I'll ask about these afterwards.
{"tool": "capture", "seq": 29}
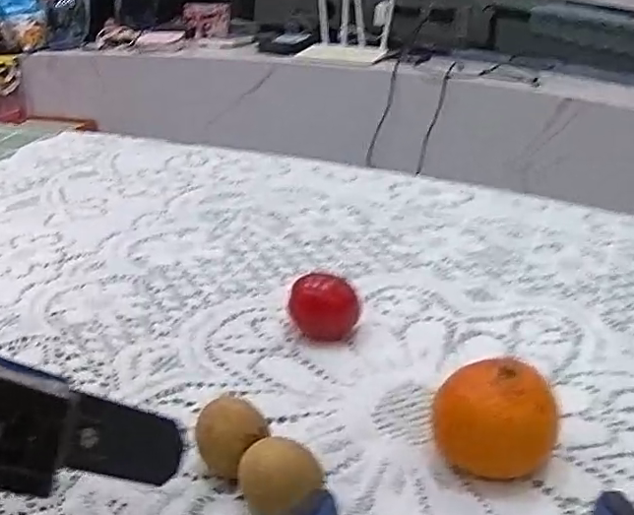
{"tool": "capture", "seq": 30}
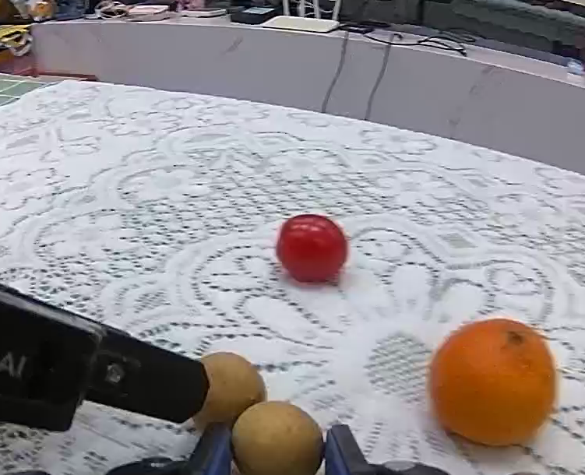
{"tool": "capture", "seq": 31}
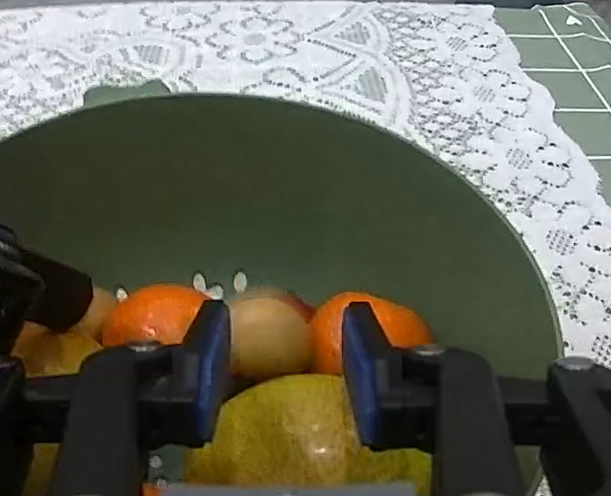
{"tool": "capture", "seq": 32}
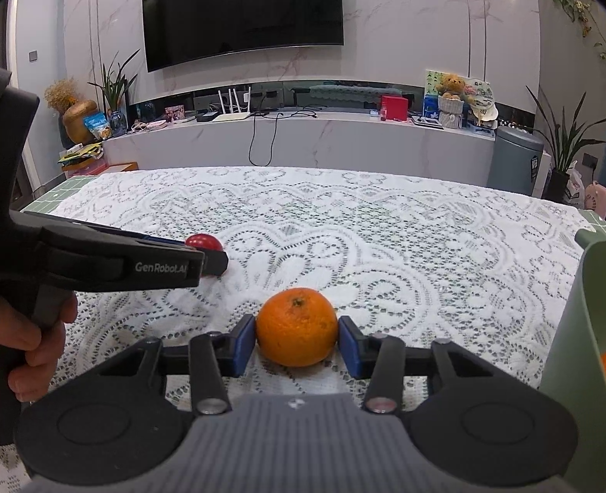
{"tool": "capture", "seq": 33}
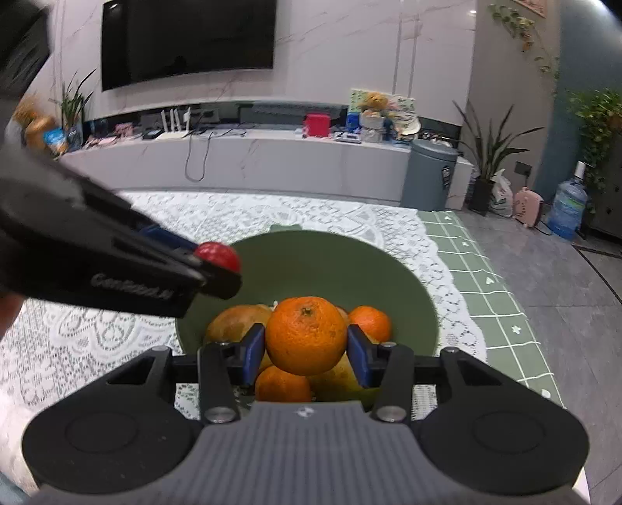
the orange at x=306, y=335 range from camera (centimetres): 12
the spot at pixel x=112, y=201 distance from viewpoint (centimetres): 14
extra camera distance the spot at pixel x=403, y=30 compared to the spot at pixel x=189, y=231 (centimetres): 80
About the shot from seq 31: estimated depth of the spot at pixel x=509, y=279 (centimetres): 19
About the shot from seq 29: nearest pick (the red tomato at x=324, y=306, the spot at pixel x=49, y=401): spot at pixel x=49, y=401
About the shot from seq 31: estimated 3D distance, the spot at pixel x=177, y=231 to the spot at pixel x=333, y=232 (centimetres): 6
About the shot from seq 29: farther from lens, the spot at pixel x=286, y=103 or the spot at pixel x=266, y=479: spot at pixel x=286, y=103
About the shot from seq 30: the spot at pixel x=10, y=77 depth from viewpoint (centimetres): 65
